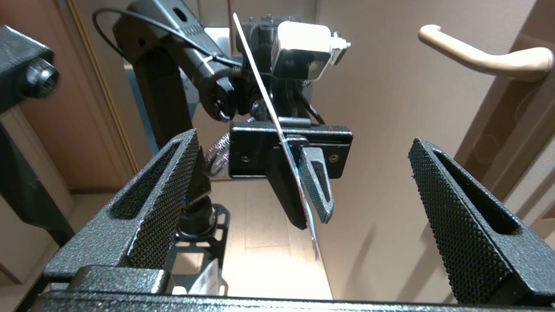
Question: Guess how far the spot at (271, 271) is from the lens. In mm, please.
Answer: 1086

Question: does the camera sit more than 1000 millimeters from the spot at (391, 27)
Answer: No

Question: How far does the camera sit from the spot at (246, 268)? In mm, please.
Answer: 1108

Question: Which object, the spot at (201, 237) or the spot at (262, 48), has more distance to the camera?
Answer: spot at (201, 237)

Question: what is distance between the spot at (246, 268) and the spot at (271, 271)
In mm, please.
Answer: 105

Question: distance from camera to the spot at (419, 86)? In mm, please.
Answer: 462

Question: From where this photo was taken, how far away is the spot at (367, 181)? In mm, please.
Answer: 705

